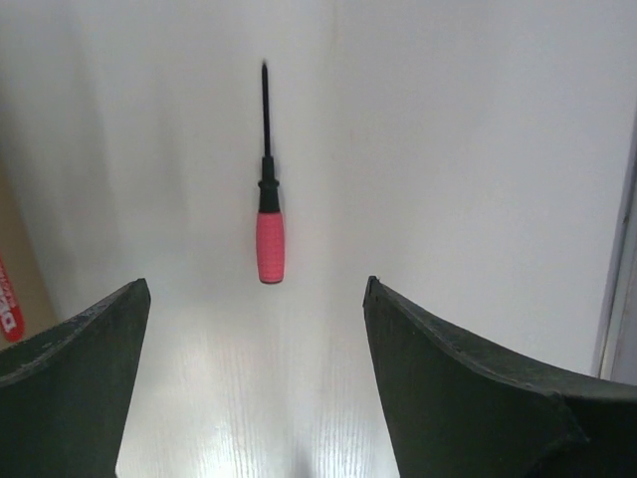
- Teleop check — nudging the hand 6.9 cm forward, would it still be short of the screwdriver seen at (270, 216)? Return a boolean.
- True
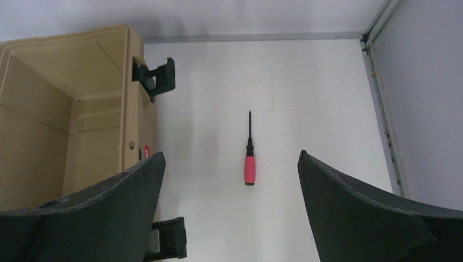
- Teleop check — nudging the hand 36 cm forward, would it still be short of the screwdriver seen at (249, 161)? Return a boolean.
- False
